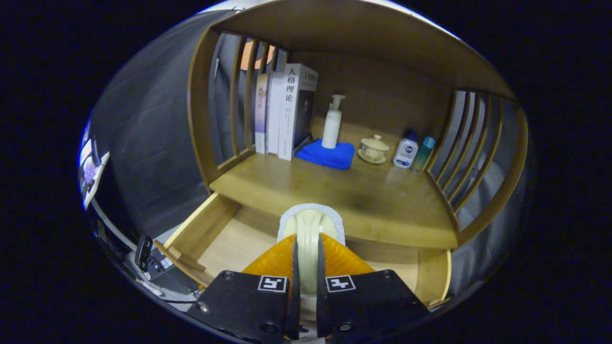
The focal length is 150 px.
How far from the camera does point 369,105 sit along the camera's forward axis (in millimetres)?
392

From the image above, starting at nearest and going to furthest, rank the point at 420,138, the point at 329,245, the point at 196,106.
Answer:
the point at 329,245
the point at 196,106
the point at 420,138

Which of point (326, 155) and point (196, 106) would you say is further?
point (326, 155)

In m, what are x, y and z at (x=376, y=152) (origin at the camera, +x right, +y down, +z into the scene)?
(0.179, -0.068, 0.387)

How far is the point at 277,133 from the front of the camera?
35.4 cm

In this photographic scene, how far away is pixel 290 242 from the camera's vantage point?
0.118 meters

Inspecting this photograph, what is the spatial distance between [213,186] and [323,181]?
230mm

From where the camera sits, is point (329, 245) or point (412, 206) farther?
point (412, 206)

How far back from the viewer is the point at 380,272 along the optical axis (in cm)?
6.2

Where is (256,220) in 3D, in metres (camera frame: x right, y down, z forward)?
(-0.131, 0.128, 0.343)

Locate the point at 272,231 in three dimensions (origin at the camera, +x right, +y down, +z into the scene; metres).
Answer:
(-0.085, 0.151, 0.320)

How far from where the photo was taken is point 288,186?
29.2 centimetres

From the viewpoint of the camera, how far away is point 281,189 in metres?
0.283

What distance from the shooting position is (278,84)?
10.93 inches

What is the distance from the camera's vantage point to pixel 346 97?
0.399 meters

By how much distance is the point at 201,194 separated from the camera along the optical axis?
3.687ft

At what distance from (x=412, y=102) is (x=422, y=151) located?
0.582 feet

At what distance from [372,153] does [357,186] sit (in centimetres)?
14.1

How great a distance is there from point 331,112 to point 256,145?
23.3cm

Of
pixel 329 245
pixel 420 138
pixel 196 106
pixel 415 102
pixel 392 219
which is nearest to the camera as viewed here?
pixel 329 245

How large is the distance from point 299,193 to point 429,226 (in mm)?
269

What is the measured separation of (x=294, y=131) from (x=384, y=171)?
26.6 centimetres
